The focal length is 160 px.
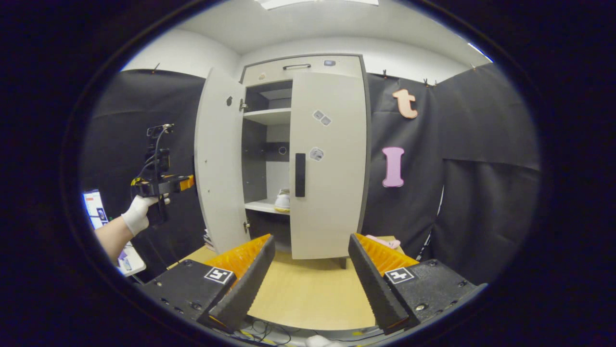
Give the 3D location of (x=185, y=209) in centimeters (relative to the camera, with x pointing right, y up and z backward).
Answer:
(-94.2, -28.1, -86.3)

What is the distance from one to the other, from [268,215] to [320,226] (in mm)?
465

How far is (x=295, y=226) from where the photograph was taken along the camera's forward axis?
1.747 feet

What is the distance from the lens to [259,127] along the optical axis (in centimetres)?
73.5

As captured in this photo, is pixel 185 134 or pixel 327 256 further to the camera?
pixel 185 134

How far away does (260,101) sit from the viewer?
0.67 metres

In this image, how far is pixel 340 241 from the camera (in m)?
0.56

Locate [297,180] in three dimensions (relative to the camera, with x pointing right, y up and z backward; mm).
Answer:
(-40, -10, -491)

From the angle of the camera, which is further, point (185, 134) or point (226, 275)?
point (185, 134)

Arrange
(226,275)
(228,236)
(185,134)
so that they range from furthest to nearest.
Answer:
(185,134) > (228,236) > (226,275)

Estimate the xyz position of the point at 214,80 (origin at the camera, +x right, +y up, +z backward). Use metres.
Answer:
(-0.310, 0.358, -0.338)

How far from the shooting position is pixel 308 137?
47.7cm

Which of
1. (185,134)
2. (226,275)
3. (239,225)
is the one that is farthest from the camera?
(185,134)

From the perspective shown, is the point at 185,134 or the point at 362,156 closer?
the point at 362,156

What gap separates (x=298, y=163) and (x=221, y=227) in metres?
0.38

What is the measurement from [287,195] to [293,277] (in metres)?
0.43

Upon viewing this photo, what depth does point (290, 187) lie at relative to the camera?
50.1 centimetres

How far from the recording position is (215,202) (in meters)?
0.45

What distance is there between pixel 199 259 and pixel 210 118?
0.81 metres

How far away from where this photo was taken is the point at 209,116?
1.223 feet

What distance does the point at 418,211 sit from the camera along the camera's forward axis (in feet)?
3.10

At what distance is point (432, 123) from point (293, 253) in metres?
1.30

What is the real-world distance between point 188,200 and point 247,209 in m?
0.68
